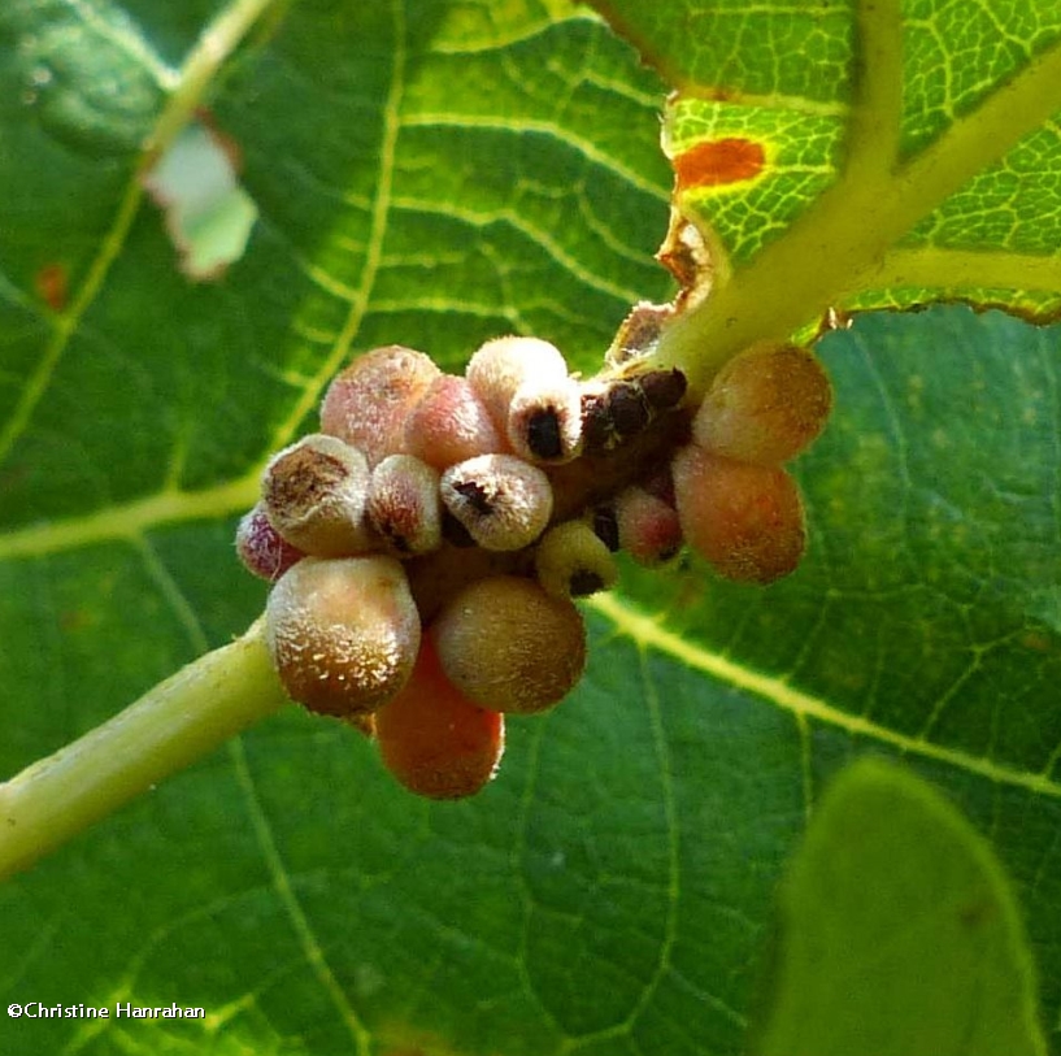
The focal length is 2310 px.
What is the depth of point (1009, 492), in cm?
9.8
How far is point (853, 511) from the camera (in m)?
0.100
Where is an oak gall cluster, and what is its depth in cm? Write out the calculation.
Position in the image: (507, 530)
Edge pixels: (268, 639), (823, 385)
Size in pixels = sqrt((823 - 268)^2 + (639 - 385)^2) = 610 px
True size ≈ 1.9 cm
Depth = focal length * true size / size in pixels = 2310 * 1.9 / 610 = 7.2 cm
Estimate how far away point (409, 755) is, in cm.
7.3
